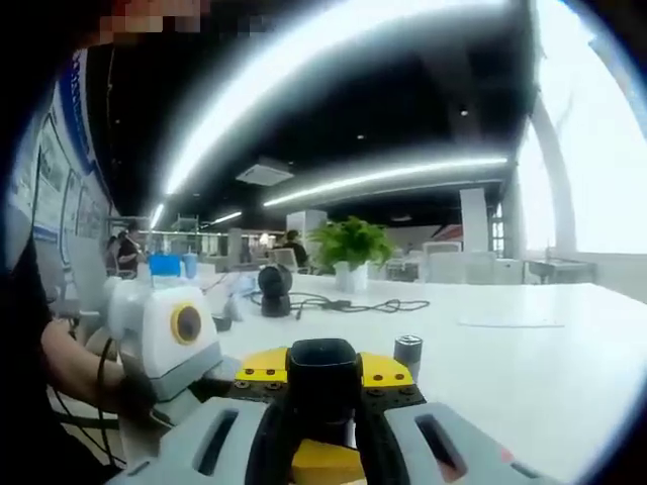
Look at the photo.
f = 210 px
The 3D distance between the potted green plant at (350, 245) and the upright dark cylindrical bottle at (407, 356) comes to 0.658 m.
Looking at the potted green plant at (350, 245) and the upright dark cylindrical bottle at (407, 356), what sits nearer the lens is the upright dark cylindrical bottle.
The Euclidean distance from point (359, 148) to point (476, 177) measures 2.711 m.
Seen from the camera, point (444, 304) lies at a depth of 0.600 m.
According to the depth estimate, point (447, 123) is 2.289 m from the camera.
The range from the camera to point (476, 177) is 3.670 m.
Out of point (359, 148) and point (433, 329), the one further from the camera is point (359, 148).
